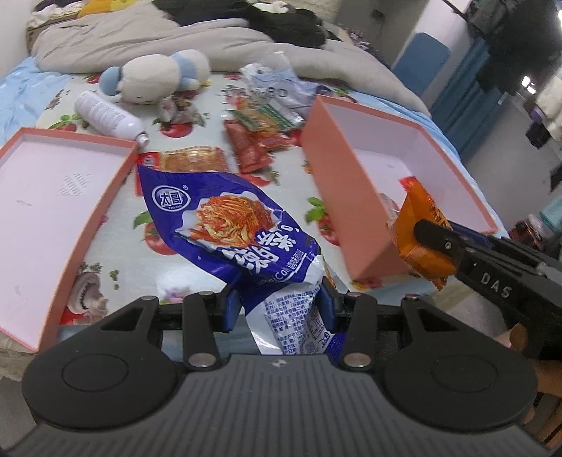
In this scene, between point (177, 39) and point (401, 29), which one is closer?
point (177, 39)

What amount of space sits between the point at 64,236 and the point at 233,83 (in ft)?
1.847

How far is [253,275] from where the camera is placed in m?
0.127

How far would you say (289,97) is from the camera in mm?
561

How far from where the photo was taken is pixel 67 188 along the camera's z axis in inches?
12.32

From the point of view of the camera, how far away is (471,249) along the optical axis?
0.131 m

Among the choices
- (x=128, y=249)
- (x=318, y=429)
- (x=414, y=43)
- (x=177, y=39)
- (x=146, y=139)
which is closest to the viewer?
(x=318, y=429)

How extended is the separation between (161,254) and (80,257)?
11.1cm

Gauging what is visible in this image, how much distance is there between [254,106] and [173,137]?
22.6 cm

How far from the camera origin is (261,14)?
757 mm

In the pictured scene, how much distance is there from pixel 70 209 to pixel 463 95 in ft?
9.087

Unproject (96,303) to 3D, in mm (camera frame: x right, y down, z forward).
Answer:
(-217, 97, 243)

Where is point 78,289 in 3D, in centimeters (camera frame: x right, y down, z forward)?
(-24.7, 8.3, 24.2)

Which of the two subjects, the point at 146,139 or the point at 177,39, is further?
the point at 177,39

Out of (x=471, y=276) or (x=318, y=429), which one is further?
(x=471, y=276)

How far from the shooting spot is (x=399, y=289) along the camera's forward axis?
1.246 ft

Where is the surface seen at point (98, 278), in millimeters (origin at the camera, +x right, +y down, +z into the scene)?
(-224, 70, 261)

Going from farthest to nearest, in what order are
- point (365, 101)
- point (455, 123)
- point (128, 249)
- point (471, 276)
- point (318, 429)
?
point (455, 123) > point (365, 101) > point (128, 249) > point (471, 276) > point (318, 429)

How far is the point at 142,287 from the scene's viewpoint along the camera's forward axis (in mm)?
277

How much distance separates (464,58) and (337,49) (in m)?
1.779

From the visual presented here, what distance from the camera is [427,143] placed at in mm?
556

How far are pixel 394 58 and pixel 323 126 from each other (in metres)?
1.853

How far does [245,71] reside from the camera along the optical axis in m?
0.646
